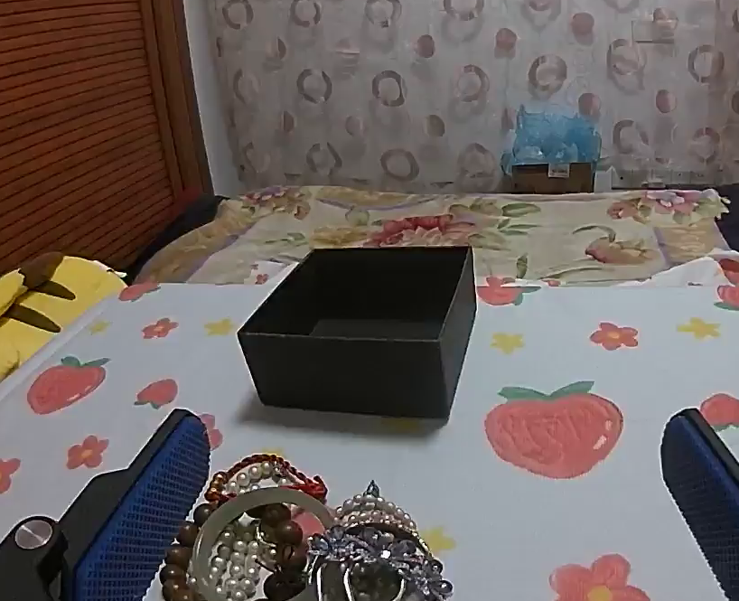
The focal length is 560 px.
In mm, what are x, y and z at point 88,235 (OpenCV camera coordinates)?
(-644, -136, 1146)

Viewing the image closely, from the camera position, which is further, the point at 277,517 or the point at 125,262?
the point at 125,262

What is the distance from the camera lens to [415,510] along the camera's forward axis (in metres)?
0.27

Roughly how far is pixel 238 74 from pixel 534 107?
128.7 centimetres

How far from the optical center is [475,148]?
2.17m

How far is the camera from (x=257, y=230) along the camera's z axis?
1390 millimetres

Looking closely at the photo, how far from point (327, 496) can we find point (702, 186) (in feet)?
6.96

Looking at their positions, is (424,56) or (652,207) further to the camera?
(424,56)

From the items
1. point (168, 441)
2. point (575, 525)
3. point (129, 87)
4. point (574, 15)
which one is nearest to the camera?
point (168, 441)

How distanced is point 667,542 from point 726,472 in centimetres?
18.1

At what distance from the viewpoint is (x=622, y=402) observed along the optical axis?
30.9cm

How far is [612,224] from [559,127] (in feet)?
2.98

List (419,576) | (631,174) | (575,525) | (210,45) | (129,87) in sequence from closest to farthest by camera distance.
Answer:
(419,576), (575,525), (129,87), (631,174), (210,45)

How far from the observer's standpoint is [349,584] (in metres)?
0.21

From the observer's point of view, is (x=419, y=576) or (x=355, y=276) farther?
(x=355, y=276)

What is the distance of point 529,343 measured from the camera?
1.254 feet

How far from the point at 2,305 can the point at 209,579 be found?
2.196 ft

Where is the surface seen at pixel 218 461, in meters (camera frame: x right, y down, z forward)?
(-0.094, 0.098, 0.323)

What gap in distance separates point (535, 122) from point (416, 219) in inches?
36.54

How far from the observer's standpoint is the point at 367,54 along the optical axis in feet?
6.87

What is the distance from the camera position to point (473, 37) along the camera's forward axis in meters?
1.96

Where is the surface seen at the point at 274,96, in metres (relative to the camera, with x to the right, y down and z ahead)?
(-0.430, -0.875, 2.284)

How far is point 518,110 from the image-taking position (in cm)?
205.8
